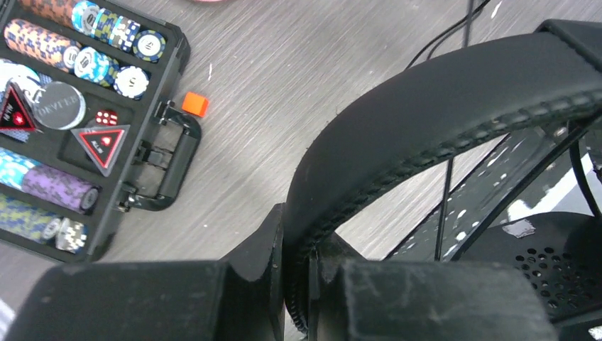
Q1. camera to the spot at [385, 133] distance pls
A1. 7.5 centimetres

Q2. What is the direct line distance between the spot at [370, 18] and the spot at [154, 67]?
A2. 31.5 centimetres

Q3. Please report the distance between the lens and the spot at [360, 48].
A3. 45.7 centimetres

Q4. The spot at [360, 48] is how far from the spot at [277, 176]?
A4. 22.7 centimetres

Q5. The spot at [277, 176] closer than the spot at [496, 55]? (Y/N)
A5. N

